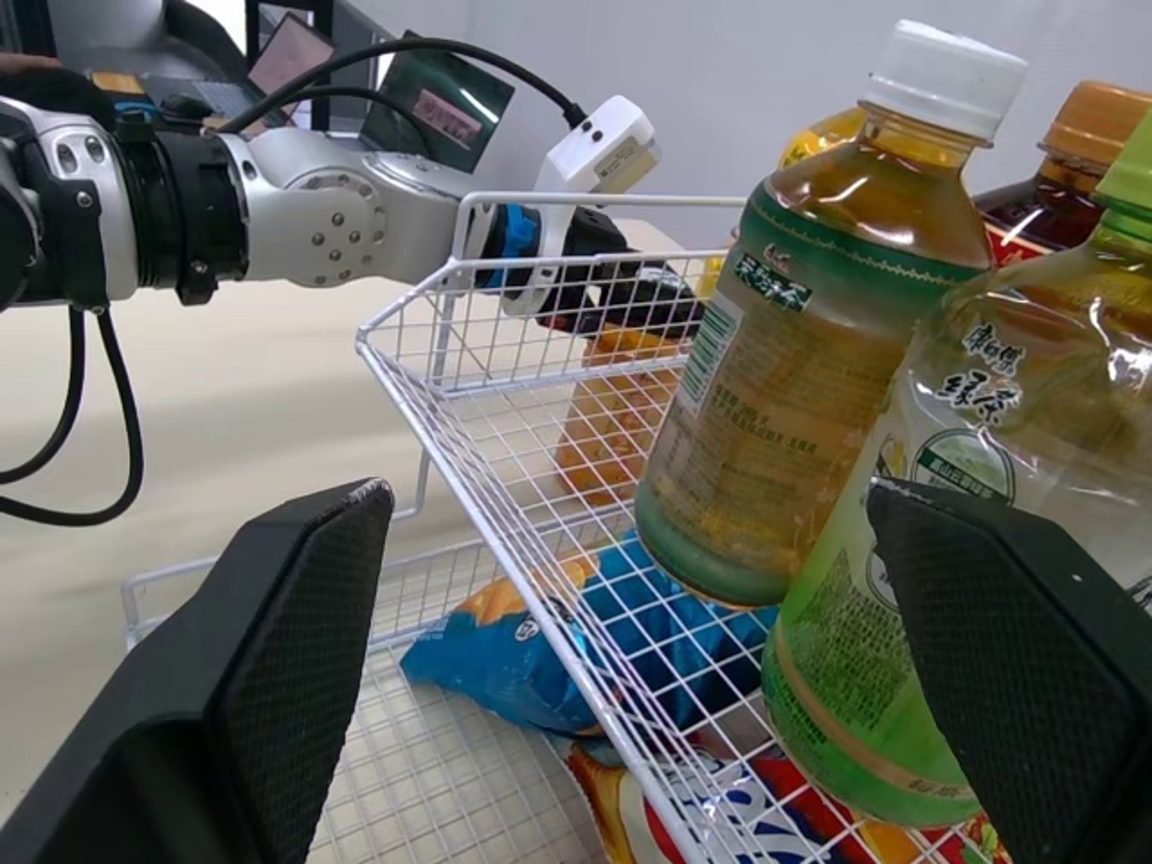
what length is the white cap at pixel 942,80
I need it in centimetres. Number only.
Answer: 2.7
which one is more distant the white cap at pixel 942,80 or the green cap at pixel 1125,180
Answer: white cap
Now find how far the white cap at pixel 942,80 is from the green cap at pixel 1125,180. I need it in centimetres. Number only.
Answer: 4.3
